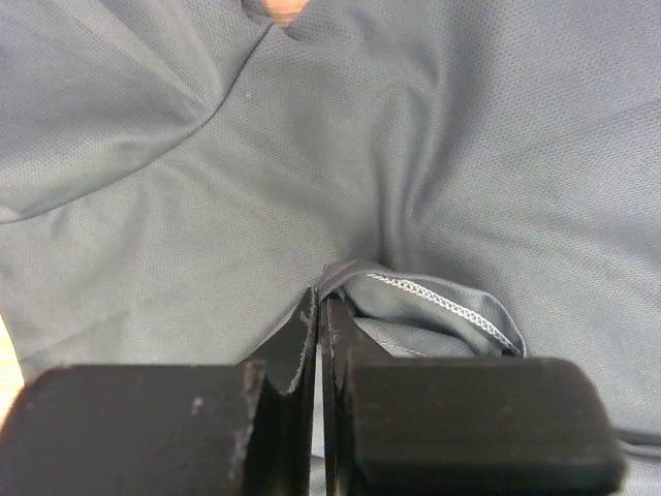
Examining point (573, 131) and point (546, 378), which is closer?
point (546, 378)

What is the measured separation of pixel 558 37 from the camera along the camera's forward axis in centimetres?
14.0

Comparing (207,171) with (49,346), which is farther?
(49,346)

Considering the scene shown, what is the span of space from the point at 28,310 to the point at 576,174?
270mm

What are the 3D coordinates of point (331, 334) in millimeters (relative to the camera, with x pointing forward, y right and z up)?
(100, 0, -21)

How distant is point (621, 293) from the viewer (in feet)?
0.55

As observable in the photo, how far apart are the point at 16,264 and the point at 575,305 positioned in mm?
268

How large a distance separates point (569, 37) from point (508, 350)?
12.1cm

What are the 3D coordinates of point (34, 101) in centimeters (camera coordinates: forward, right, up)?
(17.5, -13.0, 6.5)

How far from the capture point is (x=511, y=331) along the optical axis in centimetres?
17.2

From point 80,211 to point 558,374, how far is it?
0.21 meters

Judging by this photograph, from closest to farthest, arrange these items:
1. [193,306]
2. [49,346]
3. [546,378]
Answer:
[546,378] → [193,306] → [49,346]

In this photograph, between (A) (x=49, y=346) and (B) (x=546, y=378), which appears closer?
(B) (x=546, y=378)

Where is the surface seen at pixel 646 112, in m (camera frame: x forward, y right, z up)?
(0.144, 0.113, 0.050)

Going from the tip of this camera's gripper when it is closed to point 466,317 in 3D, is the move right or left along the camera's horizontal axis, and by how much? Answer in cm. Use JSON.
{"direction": "right", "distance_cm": 5.9}

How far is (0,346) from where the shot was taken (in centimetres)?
22.6

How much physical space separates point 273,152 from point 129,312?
113mm

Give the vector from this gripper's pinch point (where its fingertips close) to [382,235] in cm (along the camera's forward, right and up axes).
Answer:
(2.4, 2.5, 2.5)

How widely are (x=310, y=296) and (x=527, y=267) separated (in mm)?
95

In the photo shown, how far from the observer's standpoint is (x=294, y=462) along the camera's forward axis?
6.4cm

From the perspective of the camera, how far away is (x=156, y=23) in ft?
0.52

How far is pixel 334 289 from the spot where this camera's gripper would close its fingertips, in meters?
0.02

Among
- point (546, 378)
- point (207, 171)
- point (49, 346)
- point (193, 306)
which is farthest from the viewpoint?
point (49, 346)

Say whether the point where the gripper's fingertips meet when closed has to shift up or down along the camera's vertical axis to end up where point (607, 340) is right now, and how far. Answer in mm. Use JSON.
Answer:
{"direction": "down", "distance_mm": 21}

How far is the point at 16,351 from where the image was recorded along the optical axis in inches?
8.87

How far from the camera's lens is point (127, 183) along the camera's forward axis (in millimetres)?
182

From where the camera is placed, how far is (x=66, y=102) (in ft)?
0.57
